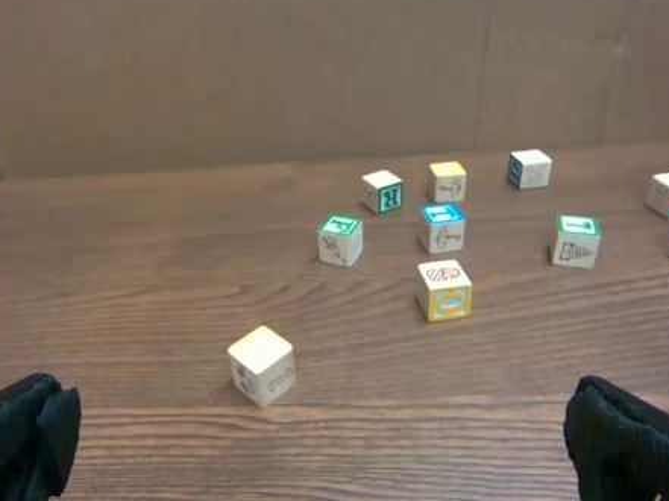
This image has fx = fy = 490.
how much to nudge the hand left or right for the cream cube at pixel (261, 354)
a) left by 26 mm
b) right by 26 mm
a)
depth from camera for the cream cube at pixel (261, 354)
a) 296 mm
b) 171 mm
c) 513 mm
a)
fingertips—the green-faced cube at pixel (578, 228) distance?
a) 240 mm
b) 362 mm
c) 159 mm
d) 548 mm
b)
